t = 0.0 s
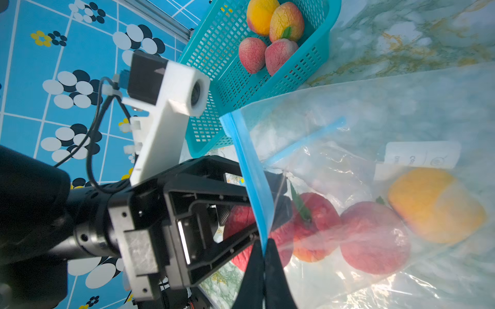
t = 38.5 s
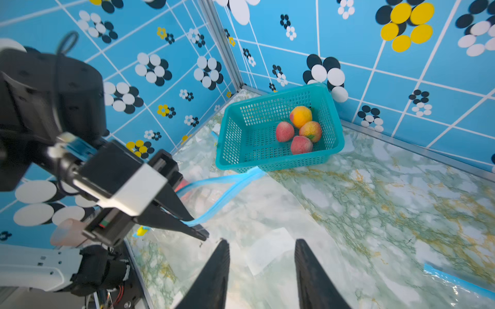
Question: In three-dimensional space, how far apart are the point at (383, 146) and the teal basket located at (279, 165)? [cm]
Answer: roughly 30.5 cm

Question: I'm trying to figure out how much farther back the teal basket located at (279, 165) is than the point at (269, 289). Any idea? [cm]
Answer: roughly 11.7 cm

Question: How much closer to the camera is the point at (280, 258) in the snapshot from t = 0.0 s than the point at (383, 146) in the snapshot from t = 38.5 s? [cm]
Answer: 36.8 cm

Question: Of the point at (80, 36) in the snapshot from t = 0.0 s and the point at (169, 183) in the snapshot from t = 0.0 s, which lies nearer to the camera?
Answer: the point at (169, 183) in the snapshot from t = 0.0 s

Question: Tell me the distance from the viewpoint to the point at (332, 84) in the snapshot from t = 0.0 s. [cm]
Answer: roughly 30.2 cm

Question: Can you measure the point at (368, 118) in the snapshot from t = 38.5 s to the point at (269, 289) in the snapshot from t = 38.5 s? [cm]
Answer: roughly 51.3 cm

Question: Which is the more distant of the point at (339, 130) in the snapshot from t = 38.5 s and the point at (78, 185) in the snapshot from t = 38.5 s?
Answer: the point at (339, 130) in the snapshot from t = 38.5 s

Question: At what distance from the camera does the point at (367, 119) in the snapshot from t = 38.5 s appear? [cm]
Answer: roughly 53.4 cm

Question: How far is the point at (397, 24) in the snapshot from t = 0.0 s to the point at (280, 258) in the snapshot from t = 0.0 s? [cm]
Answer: roughly 34.1 cm

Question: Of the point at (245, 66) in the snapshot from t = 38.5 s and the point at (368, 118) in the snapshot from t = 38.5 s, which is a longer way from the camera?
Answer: the point at (245, 66) in the snapshot from t = 38.5 s

